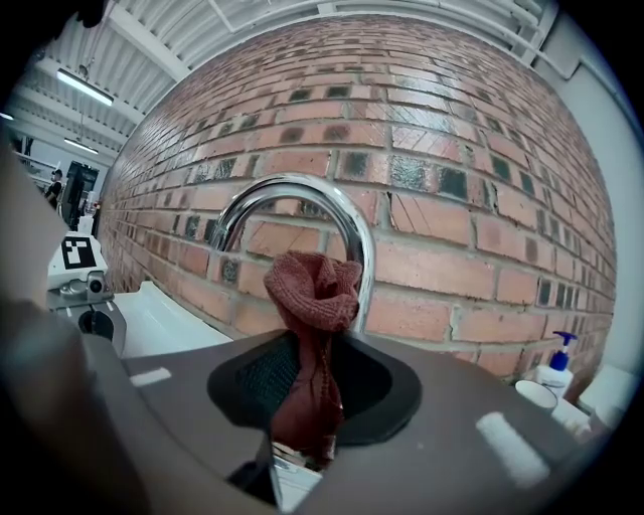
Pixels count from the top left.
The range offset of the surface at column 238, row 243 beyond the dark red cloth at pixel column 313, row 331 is 13 centimeters.
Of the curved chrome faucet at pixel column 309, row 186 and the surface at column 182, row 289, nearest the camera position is the curved chrome faucet at pixel column 309, row 186.
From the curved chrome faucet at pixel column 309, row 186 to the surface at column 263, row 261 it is 14 centimeters.
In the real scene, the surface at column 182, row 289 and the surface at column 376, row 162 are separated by 42 centimeters, point to point.
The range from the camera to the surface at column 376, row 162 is 19 centimeters.
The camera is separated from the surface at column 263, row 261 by 21 centimeters.
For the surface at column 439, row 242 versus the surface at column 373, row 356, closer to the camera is the surface at column 373, row 356.
